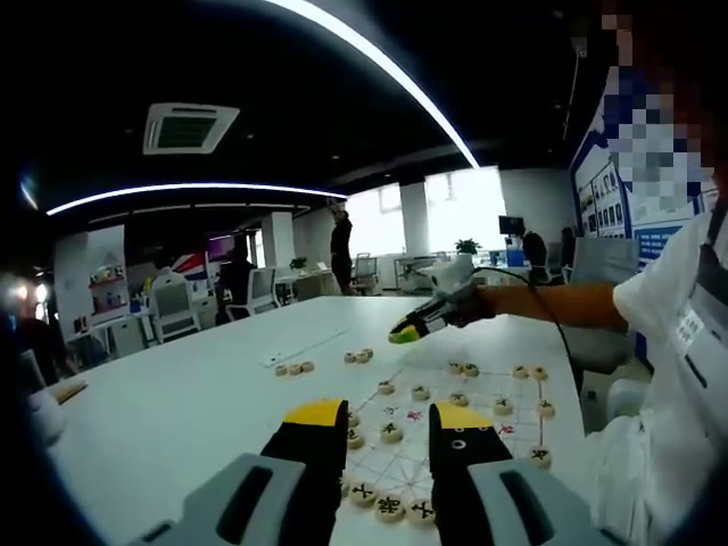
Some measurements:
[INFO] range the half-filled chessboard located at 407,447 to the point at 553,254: 4.4 meters.
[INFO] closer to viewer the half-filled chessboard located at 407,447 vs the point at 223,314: The half-filled chessboard located at 407,447.
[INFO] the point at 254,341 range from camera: 0.6 meters.
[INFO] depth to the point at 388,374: 0.4 meters.
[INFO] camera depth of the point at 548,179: 3.4 meters.
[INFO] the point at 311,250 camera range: 6.6 meters.
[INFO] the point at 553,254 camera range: 3.4 meters.
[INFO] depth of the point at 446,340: 0.5 meters.
